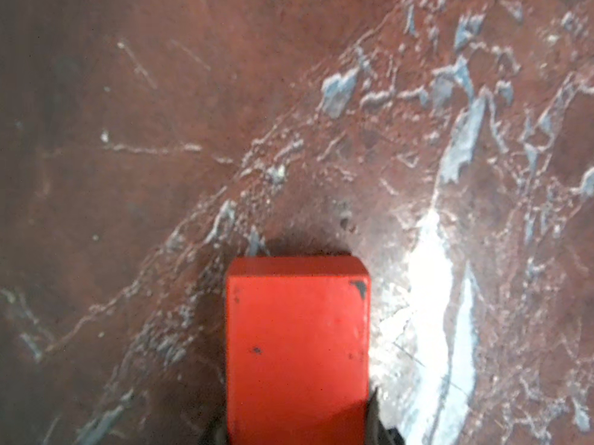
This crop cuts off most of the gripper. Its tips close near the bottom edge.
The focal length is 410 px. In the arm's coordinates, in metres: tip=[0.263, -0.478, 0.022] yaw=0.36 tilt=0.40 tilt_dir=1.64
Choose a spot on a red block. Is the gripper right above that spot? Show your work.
Red block: at (296, 300)
Where the gripper would land: (294, 430)
Gap right in the image ≈ 0.000 m
Gap up in the image ≈ 0.033 m
Image right, in the arm's axes = (cos(yaw), sin(yaw)) = (cos(0.36), sin(0.36)) = (0.936, 0.352)
Image up, in the arm's axes = (-sin(yaw), cos(yaw)) = (-0.352, 0.936)
Move = gap right × image right + gap up × image up = 0.000 × (0.936, 0.352) + 0.033 × (-0.352, 0.936) = (-0.012, 0.031) m
Goal = tip + move = (0.263, -0.478) + (-0.012, 0.031) = (0.251, -0.447) m
Distance to move = √((-0.012)² + 0.031²) = 0.033 m
Lined up (within 0.02 m)? 0.033 ≥ 0.02, so no
